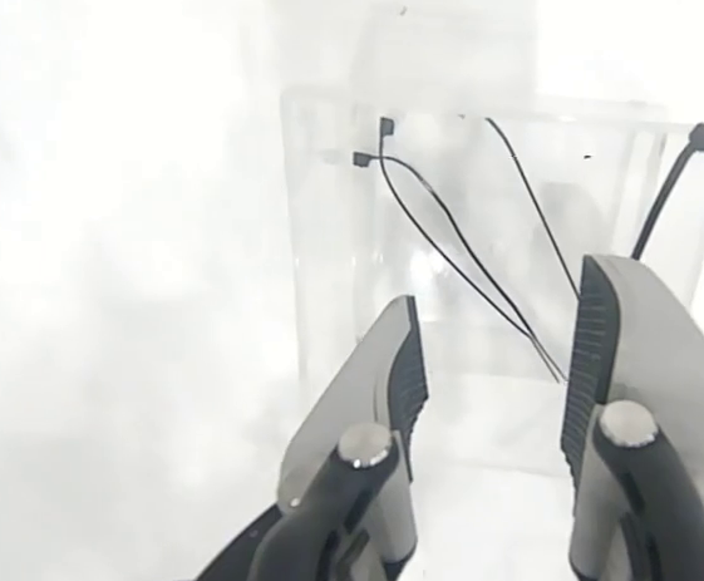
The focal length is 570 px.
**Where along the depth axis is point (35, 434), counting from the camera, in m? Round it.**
0.24 m.

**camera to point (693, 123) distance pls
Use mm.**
134 mm.

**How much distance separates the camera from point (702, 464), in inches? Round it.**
3 in.

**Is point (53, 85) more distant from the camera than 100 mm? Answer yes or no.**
Yes.

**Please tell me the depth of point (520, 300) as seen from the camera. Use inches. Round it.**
7 in.

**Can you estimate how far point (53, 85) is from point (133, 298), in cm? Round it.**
7 cm.

